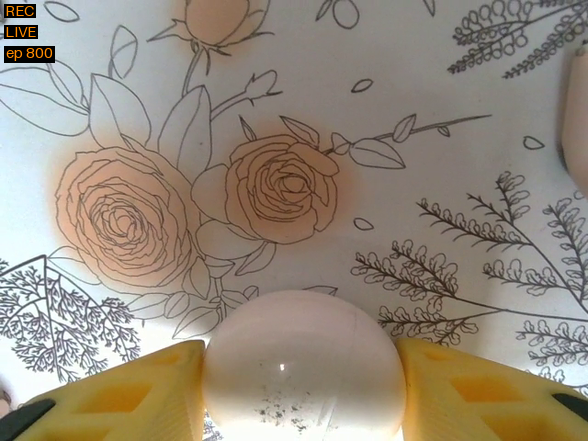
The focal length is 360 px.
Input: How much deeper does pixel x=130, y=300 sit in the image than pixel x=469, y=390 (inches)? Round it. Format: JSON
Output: {"estimate_in": 1}
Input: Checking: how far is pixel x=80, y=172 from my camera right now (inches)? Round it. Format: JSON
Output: {"estimate_in": 3}
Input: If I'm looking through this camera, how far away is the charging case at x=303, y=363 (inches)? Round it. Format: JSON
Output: {"estimate_in": 3}
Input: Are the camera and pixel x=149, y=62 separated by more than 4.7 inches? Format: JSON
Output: {"estimate": false}
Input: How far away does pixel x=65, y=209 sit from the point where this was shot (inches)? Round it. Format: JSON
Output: {"estimate_in": 4}
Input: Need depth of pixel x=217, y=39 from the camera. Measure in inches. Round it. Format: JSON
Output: {"estimate_in": 3}
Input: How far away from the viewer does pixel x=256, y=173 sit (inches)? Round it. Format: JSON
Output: {"estimate_in": 3}
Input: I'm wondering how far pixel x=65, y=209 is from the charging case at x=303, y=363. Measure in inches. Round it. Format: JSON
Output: {"estimate_in": 3}
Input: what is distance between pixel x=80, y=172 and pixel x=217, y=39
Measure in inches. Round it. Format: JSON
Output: {"estimate_in": 2}
